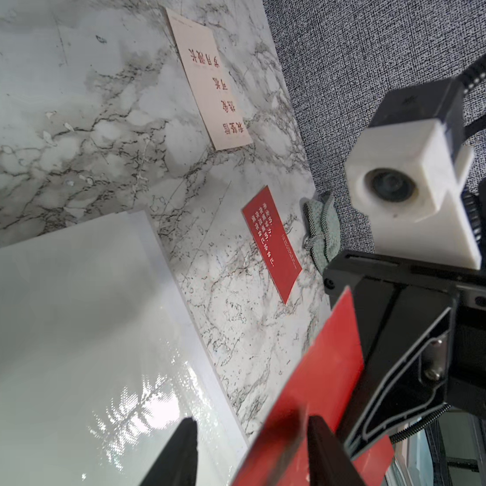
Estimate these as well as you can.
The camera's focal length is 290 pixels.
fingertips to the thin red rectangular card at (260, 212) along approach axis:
327 millimetres.
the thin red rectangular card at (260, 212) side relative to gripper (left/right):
Right.
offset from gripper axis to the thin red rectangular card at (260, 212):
17 millimetres to the right, 35 millimetres down.
